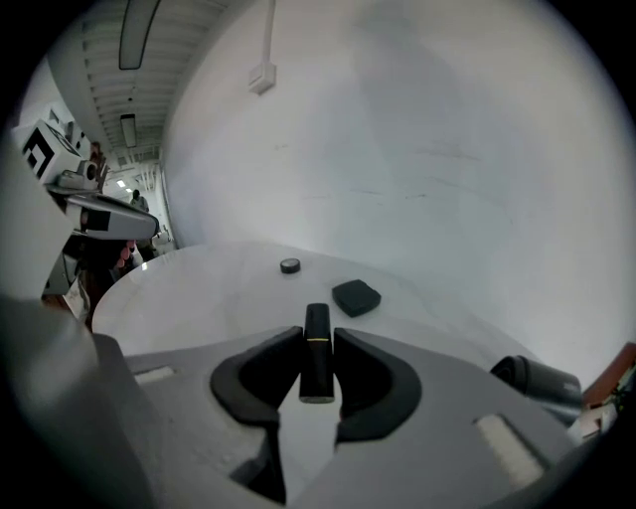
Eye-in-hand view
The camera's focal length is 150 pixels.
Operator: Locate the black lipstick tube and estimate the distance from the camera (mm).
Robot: 315,349, 99 millimeters
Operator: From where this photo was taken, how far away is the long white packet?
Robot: No long white packet in this image.
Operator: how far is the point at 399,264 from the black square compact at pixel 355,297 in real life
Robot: 162 millimeters.
